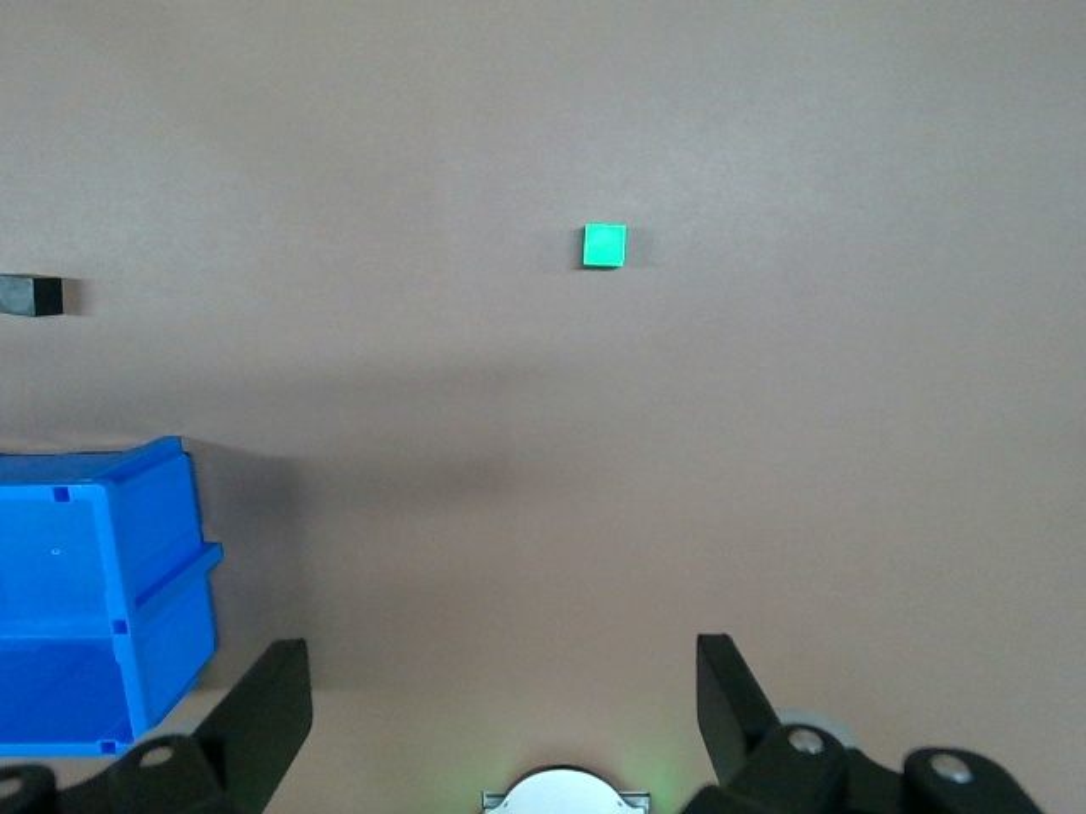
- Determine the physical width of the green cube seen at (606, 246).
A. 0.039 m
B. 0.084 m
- A
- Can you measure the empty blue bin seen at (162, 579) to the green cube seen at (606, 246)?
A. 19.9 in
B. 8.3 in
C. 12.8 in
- A
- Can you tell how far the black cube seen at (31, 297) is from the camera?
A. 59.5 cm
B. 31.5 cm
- A
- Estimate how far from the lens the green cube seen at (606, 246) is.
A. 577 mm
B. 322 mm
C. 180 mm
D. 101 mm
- A
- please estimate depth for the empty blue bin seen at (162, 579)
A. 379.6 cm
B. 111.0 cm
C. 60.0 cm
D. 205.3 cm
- C
